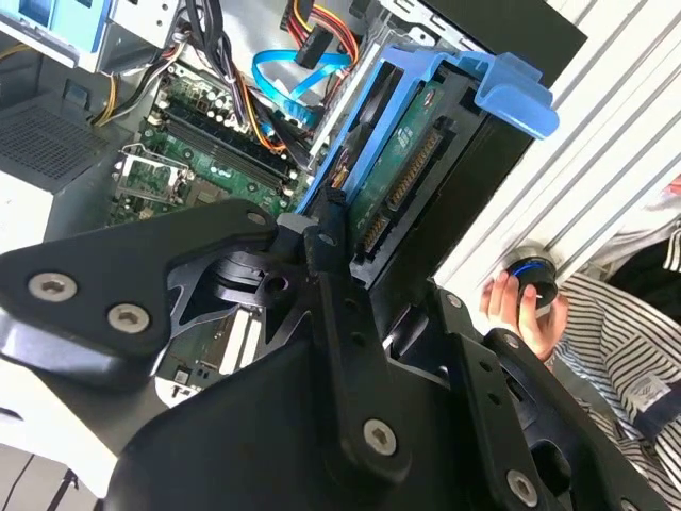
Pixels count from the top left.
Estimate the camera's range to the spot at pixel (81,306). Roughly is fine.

The camera is 65 millimeters from the spot at pixel (81,306).

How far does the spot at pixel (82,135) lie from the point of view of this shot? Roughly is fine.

Roughly 395 millimeters from the viewpoint.

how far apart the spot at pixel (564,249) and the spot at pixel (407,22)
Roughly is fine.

Roughly 387 millimeters.

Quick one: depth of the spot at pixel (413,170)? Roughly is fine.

It's about 117 millimeters away.

